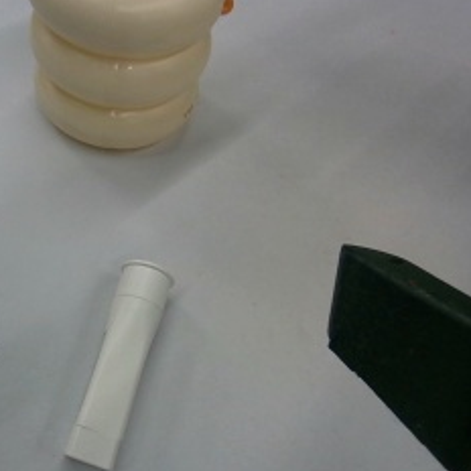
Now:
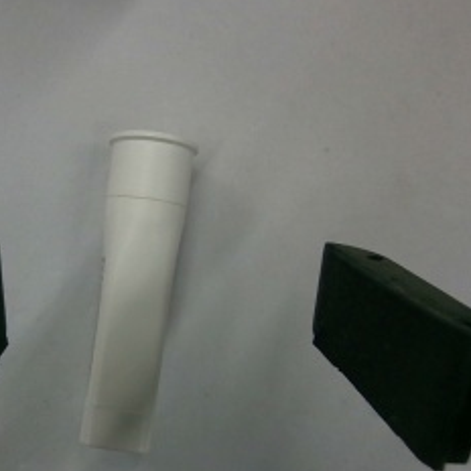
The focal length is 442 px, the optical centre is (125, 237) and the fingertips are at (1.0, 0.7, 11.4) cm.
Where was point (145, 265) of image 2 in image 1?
[133, 338]
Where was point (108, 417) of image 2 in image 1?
[91, 437]
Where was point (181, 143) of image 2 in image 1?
[166, 273]
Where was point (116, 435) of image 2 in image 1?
[93, 452]
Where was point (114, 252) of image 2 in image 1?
[114, 329]
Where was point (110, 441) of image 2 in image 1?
[87, 457]
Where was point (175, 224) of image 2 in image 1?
[155, 320]
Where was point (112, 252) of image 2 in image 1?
[112, 328]
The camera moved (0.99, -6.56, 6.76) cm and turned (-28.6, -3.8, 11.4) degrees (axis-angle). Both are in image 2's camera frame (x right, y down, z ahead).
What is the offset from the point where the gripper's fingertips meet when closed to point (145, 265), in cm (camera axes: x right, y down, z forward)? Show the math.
Match in image 1: (133, 338)
Lens distortion: small
With the camera's turn undone = (133, 338) rotated by (28.6, 3.8, -11.4) degrees = (161, 107)
Disparity in y = 107 − 265 = -158 px
Pixels from centre = 107 − 237 = -130 px
Depth = (focal length × move down − pixels from centre × move ahead) / disparity = (442 × (-6.56) − (-130) × 6.76) / (-158) = (-2899.52 − (-878.8)) / (-158) = -2020.72 / (-158) = 12.8 cm
Right of the camera = (x − centre x) × depth / focal length = (145 − 125) × 12.8 / 442 = 0.6 cm
Down from the camera = (y − centre y) × depth / focal length = (265 − 237) × 12.8 / 442 = 0.8 cm
Offset = (right, down, depth) − fingertips = (0.6, 0.8, 12.8) − (1.0, 0.7, 11.4) = (-0.4, 0.1, 1.4) cm
Between the fingers? maybe
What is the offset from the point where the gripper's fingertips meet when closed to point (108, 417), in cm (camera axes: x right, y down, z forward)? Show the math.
Match in image 1: (91, 437)
Lens distortion: small
With the camera's turn undone = (91, 437) rotated by (28.6, 3.8, -11.4) degrees = (138, 205)
Disparity in y = 205 − 417 = -212 px
Pixels from centre = 205 − 237 = -32 px
Depth = (focal length × move down − pixels from centre × move ahead) / disparity = (442 × (-6.56) − (-32) × 6.76) / (-212) = (-2899.52 − (-216.32)) / (-212) = -2683.2 / (-212) = 12.7 cm
Right of the camera = (x − centre x) × depth / focal length = (108 − 125) × 12.7 / 442 = -0.5 cm
Down from the camera = (y − centre y) × depth / focal length = (417 − 237) × 12.7 / 442 = 5.2 cm
Offset = (right, down, depth) − fingertips = (-0.5, 5.2, 12.7) − (1.0, 0.7, 11.4) = (-1.5, 4.5, 1.3) cm
Between the fingers? no
